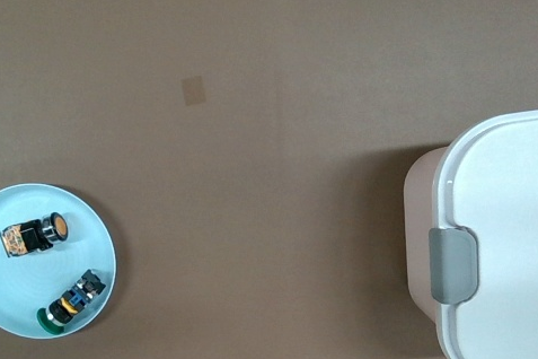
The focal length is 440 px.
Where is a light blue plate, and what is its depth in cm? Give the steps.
Pixel: (9, 289)
Opposite edges: (37, 184), (37, 338)
Size in pixels = 338 − 184 = 154 px
True size ≈ 18.3 cm
Distance from the camera = focal length × true size ÷ size in pixels = 440 × 18.3 ÷ 154 = 52.3 cm
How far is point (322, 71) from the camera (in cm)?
48.4
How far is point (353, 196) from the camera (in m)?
0.504
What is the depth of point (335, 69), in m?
0.483
